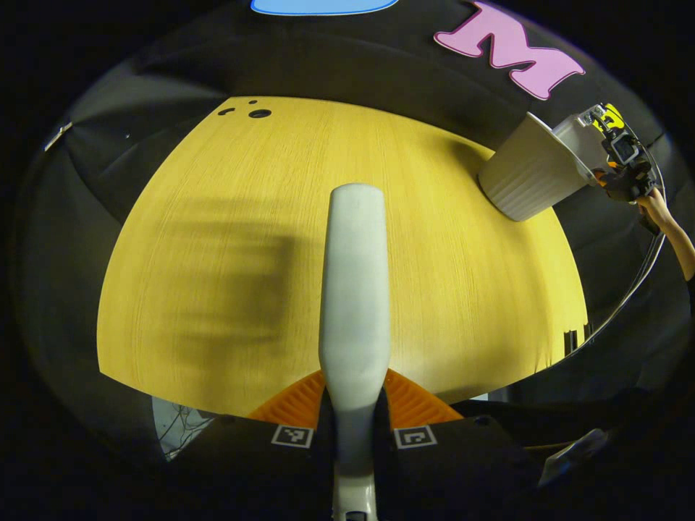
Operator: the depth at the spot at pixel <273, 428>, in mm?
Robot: about 66 mm
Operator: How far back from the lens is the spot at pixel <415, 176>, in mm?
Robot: about 434 mm
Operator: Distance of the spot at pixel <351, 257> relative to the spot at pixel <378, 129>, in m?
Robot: about 0.521 m
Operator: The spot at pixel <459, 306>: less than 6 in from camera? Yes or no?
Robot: no
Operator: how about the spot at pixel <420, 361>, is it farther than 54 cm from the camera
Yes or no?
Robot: no
